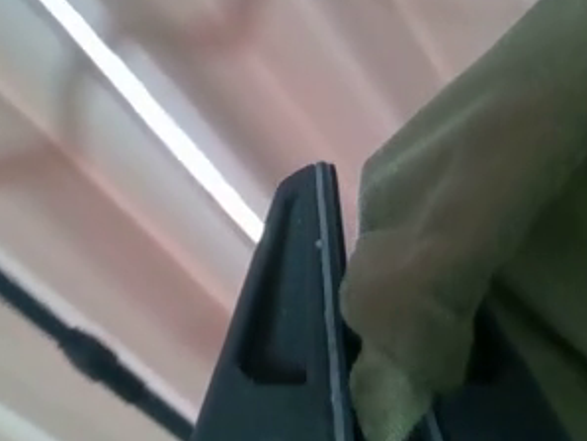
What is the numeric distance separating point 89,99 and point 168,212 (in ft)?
0.538

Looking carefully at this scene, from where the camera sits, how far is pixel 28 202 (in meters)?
0.696

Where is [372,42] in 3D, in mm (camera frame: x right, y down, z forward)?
(82, -187, 676)

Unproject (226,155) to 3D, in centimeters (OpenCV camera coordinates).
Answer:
(-7.0, -6.8, 67.4)

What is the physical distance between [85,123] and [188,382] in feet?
1.261

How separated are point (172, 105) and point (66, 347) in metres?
0.248

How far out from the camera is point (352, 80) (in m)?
0.689

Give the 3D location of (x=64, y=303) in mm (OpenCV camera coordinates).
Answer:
(-264, 96, 746)

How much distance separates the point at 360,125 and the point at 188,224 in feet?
0.745

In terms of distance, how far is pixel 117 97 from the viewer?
24.81 inches

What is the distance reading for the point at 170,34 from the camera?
0.629 m

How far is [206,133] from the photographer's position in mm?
655

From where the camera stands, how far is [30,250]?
0.707 meters

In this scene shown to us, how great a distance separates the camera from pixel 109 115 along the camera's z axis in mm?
647

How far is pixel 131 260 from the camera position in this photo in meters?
0.782

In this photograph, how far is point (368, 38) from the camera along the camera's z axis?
0.673m
